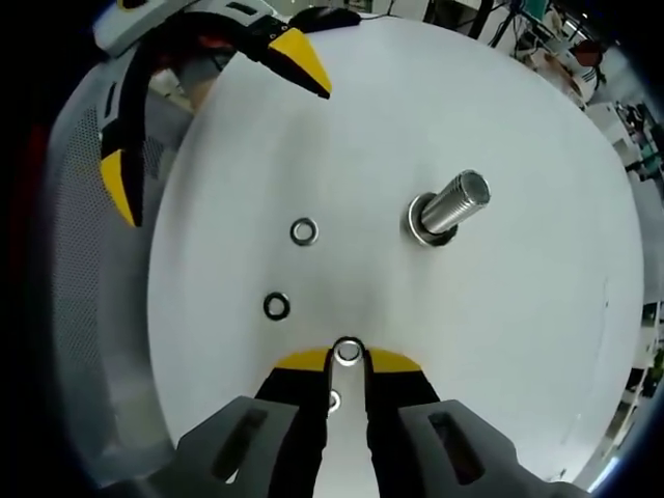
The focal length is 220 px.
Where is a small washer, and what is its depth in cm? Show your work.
Pixel: (305, 222)
Edges: (289, 231), (317, 231)
Apparent span = 317 - 289 = 28 px
True span: about 2.0 cm
Distance = focal length * true span / apparent span = 220 * 2.0 / 28 = 15.7 cm
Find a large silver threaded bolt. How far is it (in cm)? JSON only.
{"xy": [434, 215], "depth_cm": 11.4}
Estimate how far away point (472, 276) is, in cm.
14.2
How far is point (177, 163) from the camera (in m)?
0.16
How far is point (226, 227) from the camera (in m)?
0.15
